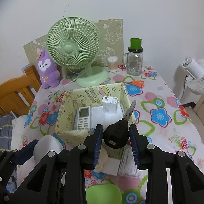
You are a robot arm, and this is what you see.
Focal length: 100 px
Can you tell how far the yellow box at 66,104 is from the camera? ~30.0 centimetres
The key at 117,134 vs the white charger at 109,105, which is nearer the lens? the key
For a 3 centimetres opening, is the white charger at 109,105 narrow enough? no
